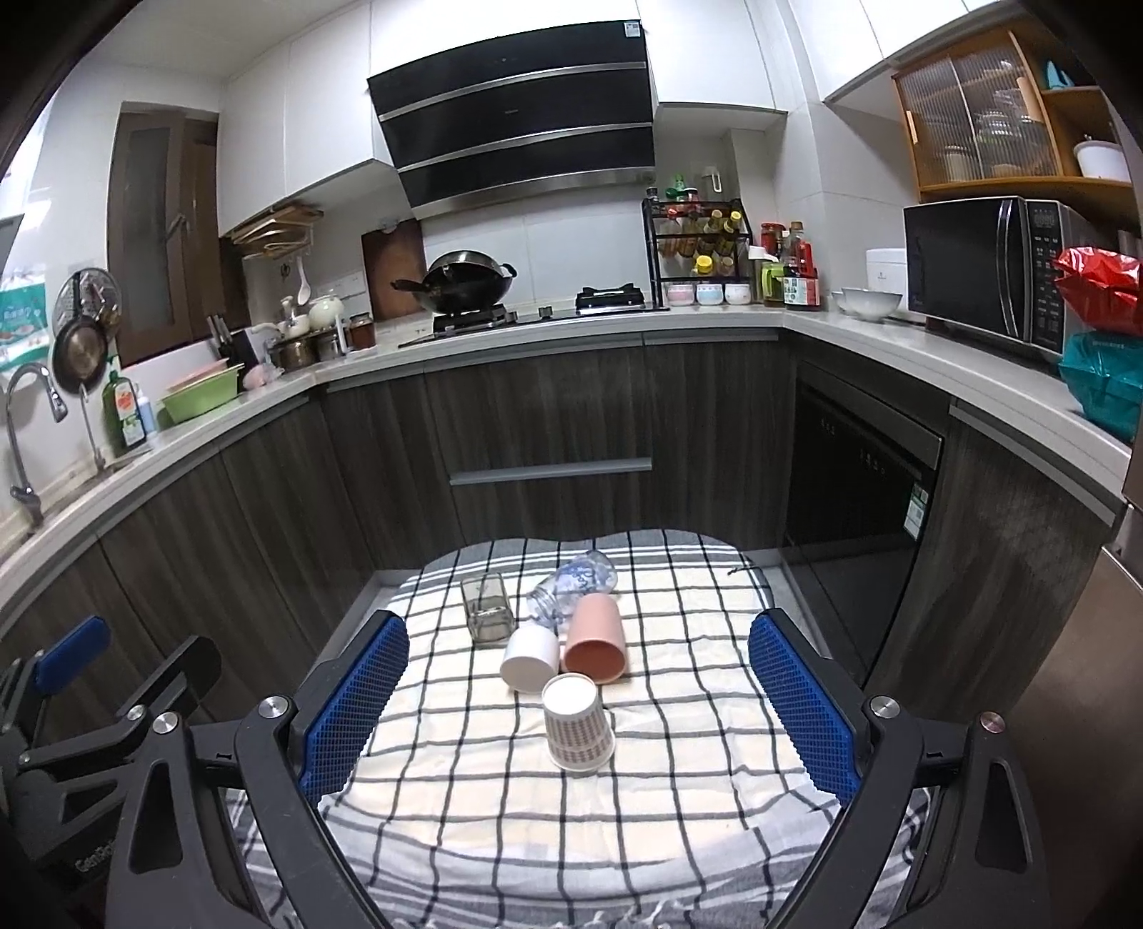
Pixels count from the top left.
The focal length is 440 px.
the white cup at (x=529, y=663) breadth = 6.3 cm
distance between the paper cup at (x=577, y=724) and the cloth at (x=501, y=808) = 12.7 cm
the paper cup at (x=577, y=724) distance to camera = 35.9 cm
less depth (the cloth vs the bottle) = the cloth
